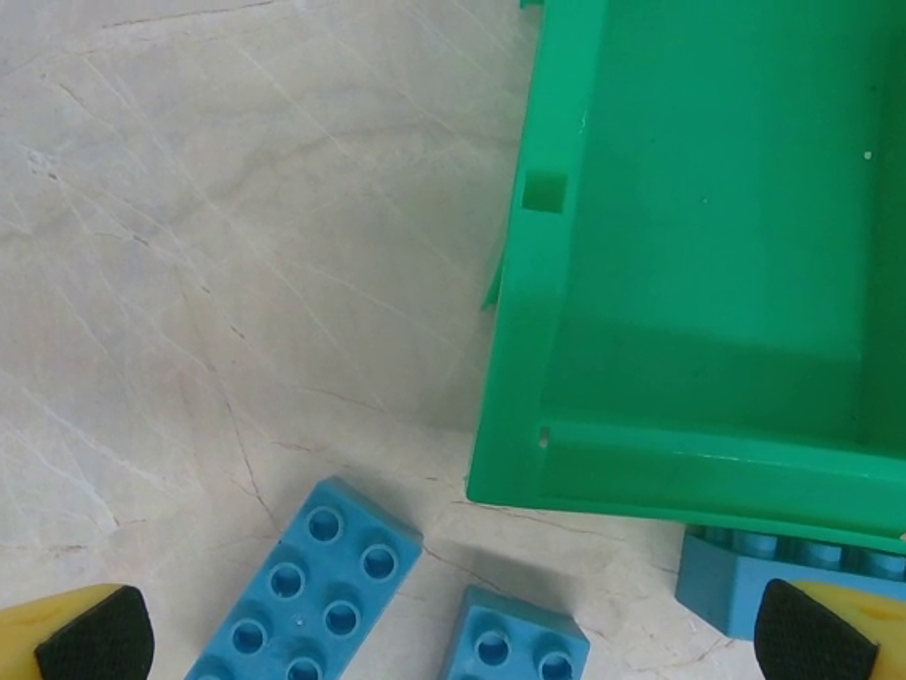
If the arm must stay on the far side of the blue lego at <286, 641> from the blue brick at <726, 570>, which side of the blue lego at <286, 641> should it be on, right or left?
left
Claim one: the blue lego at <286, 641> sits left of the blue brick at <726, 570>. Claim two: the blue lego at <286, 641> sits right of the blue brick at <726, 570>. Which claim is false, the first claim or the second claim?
the second claim
